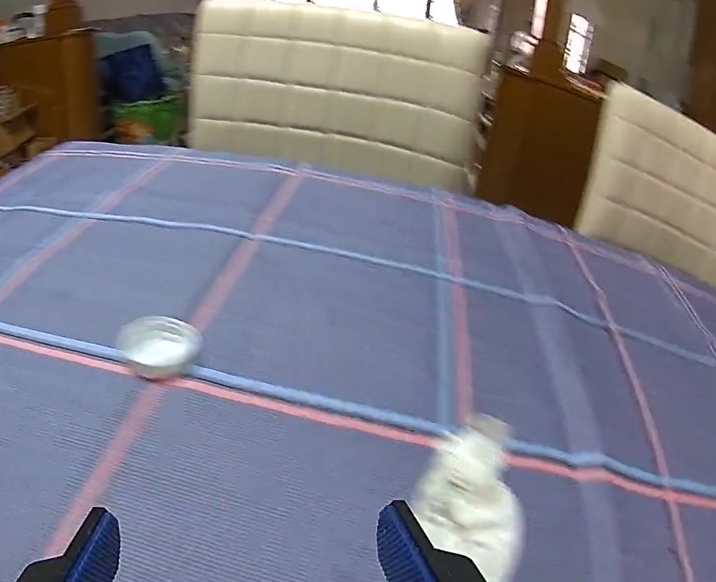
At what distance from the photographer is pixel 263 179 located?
0.494m

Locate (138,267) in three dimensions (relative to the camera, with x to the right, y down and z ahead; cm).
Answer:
(-15.2, -2.0, 32.1)

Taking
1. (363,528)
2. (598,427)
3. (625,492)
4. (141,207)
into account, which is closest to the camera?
(363,528)

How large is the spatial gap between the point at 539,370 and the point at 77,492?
0.277 m

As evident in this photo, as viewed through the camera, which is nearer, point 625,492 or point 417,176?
point 625,492

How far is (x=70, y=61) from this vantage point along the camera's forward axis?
5.876 ft

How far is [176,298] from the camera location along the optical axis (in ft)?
0.977

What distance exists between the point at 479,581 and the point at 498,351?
0.245m

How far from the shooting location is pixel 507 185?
1.850m

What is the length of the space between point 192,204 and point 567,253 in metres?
0.372

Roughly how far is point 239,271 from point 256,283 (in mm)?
19

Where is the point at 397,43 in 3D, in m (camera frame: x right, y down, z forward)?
(0.068, -0.334, 0.603)

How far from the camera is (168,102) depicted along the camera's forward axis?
2444 mm

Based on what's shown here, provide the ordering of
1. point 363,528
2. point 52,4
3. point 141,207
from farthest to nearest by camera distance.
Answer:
1. point 52,4
2. point 141,207
3. point 363,528

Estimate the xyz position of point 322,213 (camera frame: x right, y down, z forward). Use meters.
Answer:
(-0.030, -0.070, 0.439)

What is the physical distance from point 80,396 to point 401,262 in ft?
0.842

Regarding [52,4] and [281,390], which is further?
[52,4]

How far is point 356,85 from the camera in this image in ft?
2.064

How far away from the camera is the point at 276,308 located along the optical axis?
0.307m

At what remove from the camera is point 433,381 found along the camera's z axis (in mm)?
277

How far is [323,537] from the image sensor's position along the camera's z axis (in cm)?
18.1

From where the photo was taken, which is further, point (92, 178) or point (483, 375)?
point (92, 178)

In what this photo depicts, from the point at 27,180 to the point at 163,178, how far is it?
160 millimetres
